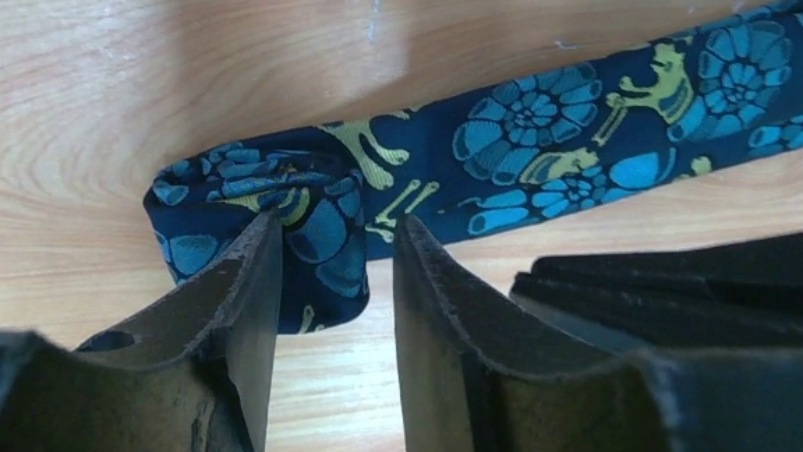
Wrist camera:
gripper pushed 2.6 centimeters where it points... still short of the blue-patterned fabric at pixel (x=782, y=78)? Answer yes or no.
Yes.

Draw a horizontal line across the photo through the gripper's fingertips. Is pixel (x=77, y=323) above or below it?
Below.

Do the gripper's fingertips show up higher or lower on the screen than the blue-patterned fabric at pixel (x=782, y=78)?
Lower.

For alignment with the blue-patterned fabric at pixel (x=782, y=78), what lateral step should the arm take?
Right by 0.124 meters.

